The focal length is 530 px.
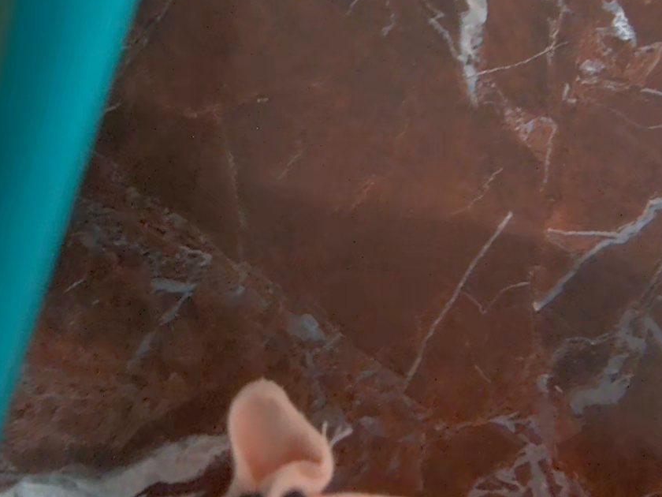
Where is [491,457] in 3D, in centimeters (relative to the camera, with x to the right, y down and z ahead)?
(4.7, 5.8, 16.8)

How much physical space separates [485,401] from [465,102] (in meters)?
0.086

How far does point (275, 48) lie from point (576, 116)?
9.8 centimetres

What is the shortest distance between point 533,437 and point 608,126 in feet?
0.311

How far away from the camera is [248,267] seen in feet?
0.499

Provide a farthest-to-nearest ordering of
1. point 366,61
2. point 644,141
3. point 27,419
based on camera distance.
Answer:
point 644,141, point 366,61, point 27,419

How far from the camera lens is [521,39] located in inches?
6.84

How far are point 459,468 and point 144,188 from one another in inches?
4.73

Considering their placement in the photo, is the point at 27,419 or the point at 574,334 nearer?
the point at 27,419

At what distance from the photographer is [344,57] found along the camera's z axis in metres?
0.160

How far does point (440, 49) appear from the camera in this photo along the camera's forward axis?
167 mm

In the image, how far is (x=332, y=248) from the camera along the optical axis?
6.22 inches

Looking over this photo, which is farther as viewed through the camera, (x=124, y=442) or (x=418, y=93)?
(x=418, y=93)

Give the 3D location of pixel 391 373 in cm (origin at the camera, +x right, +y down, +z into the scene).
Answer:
(1.7, 3.4, 16.2)

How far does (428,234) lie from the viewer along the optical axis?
16.5cm

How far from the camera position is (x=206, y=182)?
150mm

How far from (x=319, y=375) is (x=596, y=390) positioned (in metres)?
0.088

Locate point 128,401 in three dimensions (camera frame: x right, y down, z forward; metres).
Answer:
(-0.057, 0.039, 0.143)

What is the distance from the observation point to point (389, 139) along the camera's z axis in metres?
0.163

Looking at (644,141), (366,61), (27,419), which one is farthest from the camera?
(644,141)

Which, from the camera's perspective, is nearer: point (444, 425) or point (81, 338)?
point (81, 338)

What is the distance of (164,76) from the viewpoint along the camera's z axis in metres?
0.147

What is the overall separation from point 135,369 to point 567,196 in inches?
5.53
